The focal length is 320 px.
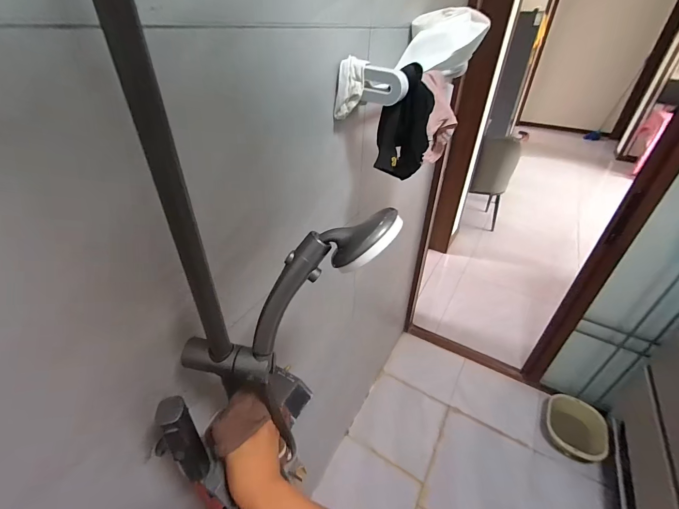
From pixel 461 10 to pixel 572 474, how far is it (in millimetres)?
1764

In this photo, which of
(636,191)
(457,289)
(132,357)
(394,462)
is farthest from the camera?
(457,289)

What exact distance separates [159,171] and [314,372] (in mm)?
1307

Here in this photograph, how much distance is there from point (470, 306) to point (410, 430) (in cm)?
121.0

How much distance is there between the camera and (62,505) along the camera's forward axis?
35.6 centimetres

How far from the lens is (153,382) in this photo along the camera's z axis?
42.3 cm

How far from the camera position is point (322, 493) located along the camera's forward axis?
1323 millimetres

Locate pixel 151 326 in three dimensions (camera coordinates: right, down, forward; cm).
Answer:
(-22.5, 8.7, 38.3)

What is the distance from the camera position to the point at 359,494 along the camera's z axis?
1.342 metres

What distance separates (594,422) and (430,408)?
728 millimetres

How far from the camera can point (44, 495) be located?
0.333m

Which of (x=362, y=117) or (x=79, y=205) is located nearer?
(x=79, y=205)

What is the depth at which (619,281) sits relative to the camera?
4.412ft

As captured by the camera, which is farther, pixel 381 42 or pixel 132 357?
pixel 381 42

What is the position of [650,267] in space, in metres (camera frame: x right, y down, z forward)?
(1.180, 0.049, 1.212)

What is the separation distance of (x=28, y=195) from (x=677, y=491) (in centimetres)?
161.2

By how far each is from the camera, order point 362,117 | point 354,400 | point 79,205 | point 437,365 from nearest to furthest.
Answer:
1. point 79,205
2. point 362,117
3. point 354,400
4. point 437,365

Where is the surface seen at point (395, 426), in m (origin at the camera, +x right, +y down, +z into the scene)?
(0.272, 0.835, 1.553)

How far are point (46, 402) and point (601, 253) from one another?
1652 mm

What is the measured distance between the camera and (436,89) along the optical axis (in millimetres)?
625

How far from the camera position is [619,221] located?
3.939ft

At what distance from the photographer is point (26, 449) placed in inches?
11.47
